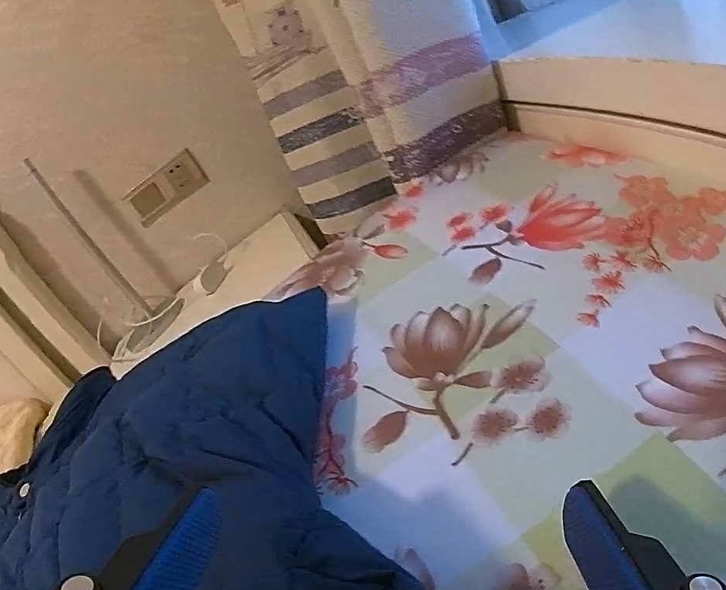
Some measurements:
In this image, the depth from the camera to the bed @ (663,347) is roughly 0.150 meters.
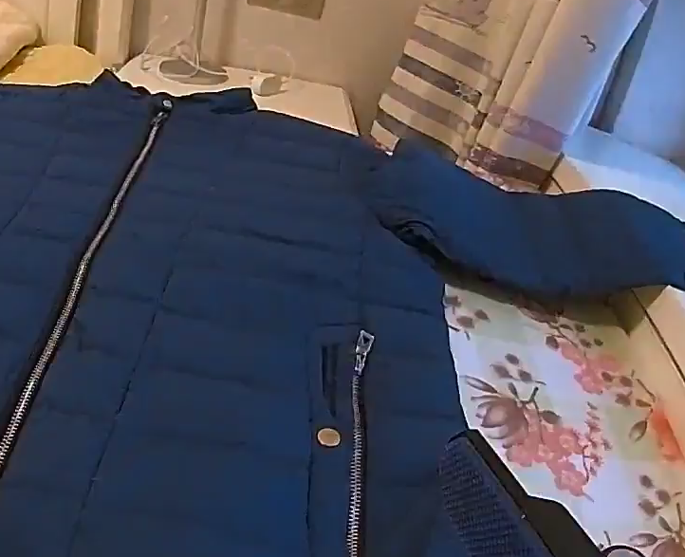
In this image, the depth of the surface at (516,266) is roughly 0.473 meters.
